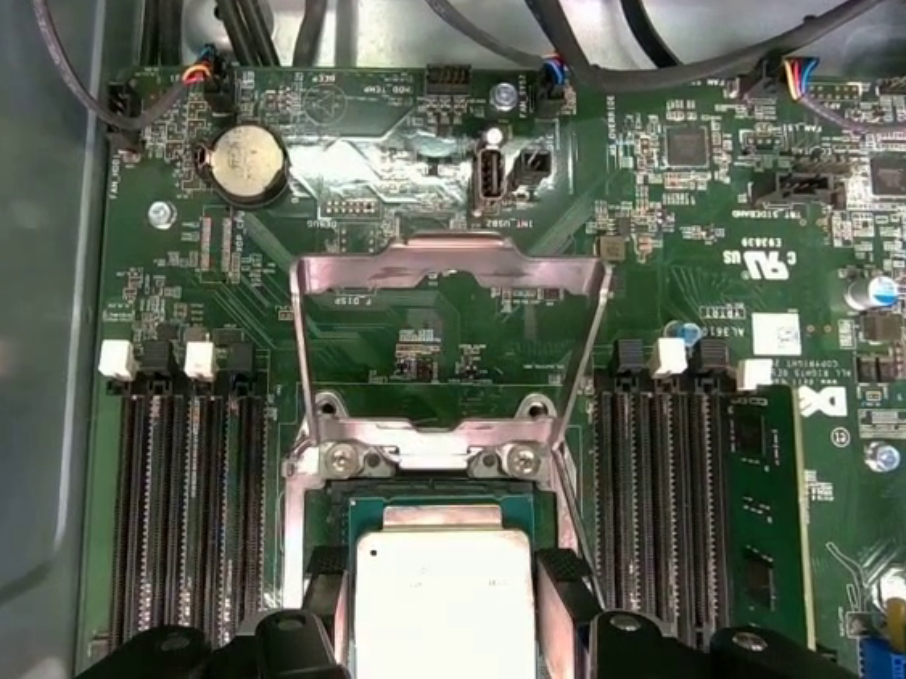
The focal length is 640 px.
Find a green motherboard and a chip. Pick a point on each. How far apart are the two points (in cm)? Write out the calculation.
Green motherboard: at (744, 221), depth ≈ 17.7 cm
Chip: at (890, 168), depth ≈ 17.8 cm
Offset across the image ≈ 4.5 cm
Depth offset = 17.8 - 17.7 = 0.1 cm
Straight-line distance = sqrt(offset across the image^2 + depth offset^2) = sqrt(4.5^2 + 0.1^2) = 4.5 cm
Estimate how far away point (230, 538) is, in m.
0.163
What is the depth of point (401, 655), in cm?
14.5
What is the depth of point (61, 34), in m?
0.157
